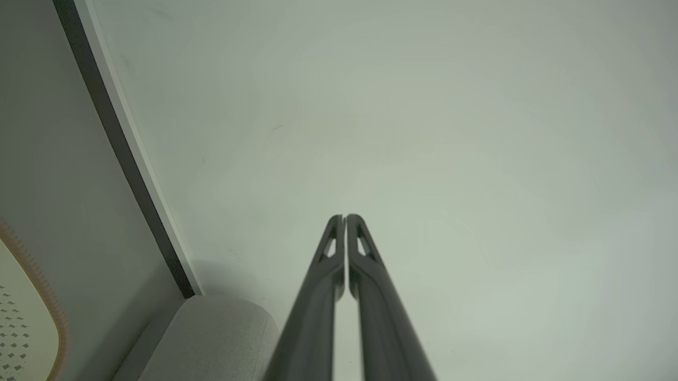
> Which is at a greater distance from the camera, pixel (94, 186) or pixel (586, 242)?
pixel (586, 242)
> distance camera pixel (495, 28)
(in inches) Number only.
17.8
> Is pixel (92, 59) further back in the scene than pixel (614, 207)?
Nope.
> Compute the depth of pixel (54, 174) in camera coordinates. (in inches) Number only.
17.4
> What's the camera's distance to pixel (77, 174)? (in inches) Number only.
19.2
